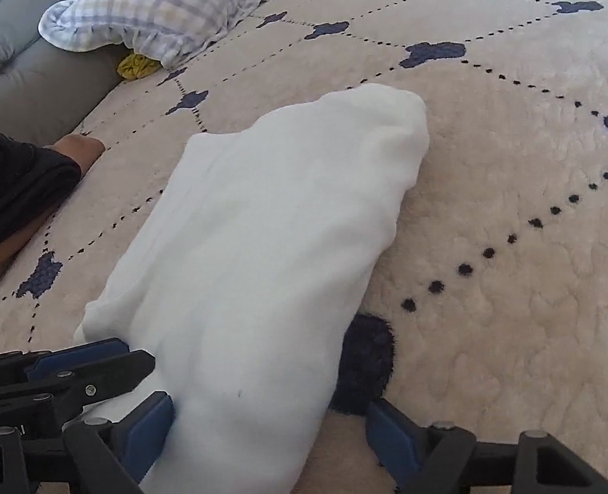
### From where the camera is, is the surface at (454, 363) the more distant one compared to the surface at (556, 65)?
no

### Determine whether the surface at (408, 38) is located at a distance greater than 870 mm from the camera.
no

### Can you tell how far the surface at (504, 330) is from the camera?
approximately 149 mm

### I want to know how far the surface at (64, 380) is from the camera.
approximately 145 mm

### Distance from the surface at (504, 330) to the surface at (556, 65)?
approximately 235 mm

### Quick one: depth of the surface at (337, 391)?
approximately 159 mm

